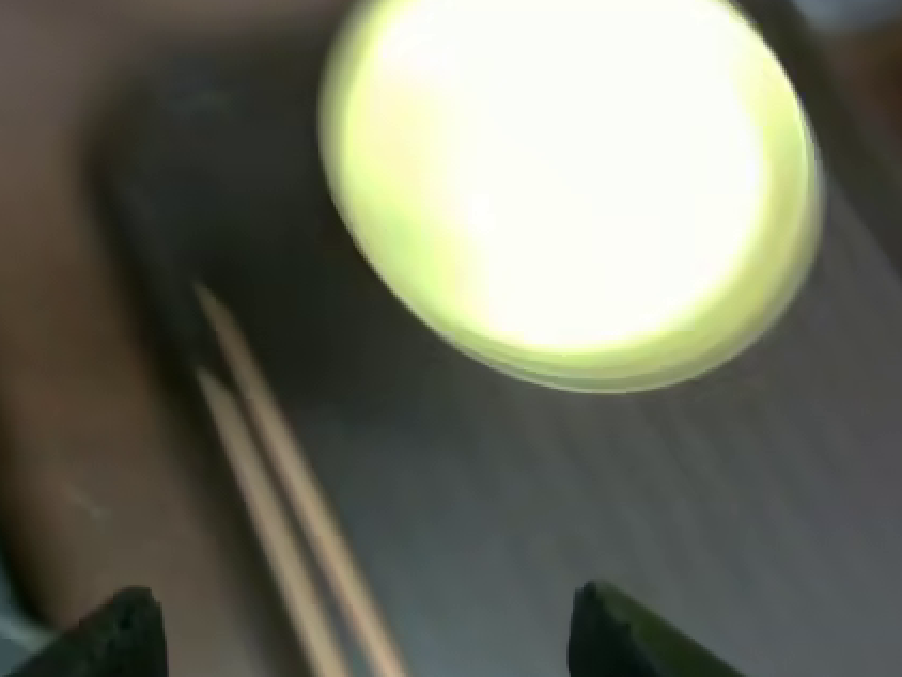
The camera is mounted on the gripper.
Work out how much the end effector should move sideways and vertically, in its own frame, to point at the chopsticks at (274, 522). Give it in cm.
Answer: Left: 2.9 centimetres, then down: 8.4 centimetres
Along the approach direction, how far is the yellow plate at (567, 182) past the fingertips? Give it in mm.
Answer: About 217 millimetres
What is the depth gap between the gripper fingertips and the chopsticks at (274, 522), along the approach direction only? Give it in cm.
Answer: About 12.9 centimetres
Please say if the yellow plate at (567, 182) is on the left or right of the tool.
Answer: Right
